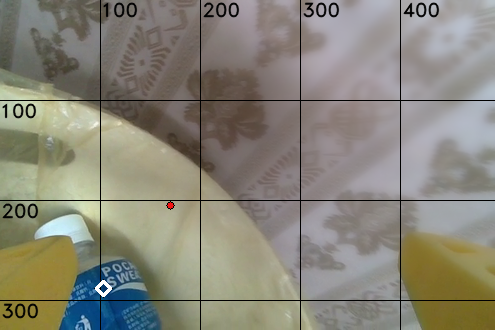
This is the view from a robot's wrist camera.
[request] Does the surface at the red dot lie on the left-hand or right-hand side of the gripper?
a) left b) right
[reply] a
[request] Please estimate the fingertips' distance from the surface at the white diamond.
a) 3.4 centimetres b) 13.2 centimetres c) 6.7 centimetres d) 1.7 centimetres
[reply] b
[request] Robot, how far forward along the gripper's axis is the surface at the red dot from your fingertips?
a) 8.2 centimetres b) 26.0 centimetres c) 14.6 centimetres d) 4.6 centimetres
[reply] a
